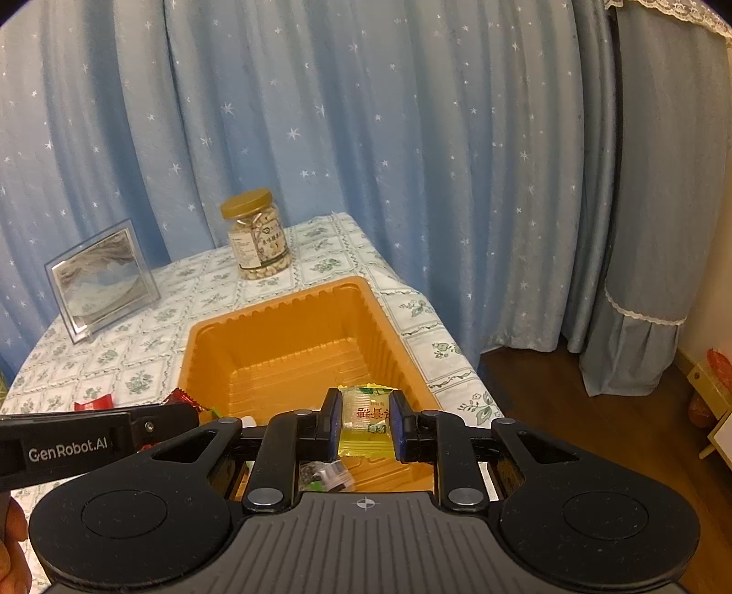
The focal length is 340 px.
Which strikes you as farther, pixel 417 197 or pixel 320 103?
pixel 417 197

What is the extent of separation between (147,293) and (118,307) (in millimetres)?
68

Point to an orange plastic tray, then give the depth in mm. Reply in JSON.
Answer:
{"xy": [283, 310], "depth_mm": 385}

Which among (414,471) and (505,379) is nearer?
(414,471)

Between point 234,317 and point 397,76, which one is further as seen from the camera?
point 397,76

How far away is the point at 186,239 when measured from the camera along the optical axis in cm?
74.2

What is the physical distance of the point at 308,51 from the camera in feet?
1.885

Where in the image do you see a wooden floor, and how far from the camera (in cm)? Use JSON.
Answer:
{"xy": [572, 411], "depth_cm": 107.8}

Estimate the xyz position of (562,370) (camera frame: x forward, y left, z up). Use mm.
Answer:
(1237, -815, -221)

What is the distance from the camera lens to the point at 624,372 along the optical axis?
99.5 centimetres

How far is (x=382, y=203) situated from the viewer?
907 millimetres

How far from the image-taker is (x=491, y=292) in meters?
1.191

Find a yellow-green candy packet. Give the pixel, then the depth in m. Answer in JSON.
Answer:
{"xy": [368, 416], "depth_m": 0.128}

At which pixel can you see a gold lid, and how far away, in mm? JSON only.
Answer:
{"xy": [246, 203], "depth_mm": 518}

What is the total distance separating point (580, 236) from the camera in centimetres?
102.5

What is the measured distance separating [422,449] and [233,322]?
330mm

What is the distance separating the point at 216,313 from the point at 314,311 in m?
0.210

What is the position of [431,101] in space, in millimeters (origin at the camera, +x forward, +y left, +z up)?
(721, -165, 538)

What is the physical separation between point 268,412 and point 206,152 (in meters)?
0.637

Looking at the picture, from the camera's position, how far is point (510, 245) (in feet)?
3.638

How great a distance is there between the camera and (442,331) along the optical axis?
393 millimetres
